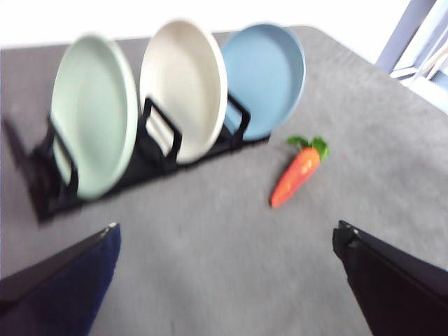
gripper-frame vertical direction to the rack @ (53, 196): down
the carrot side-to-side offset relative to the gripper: right by 0.138 m
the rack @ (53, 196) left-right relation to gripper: left
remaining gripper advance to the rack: 0.253 m
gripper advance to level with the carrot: 0.407 m
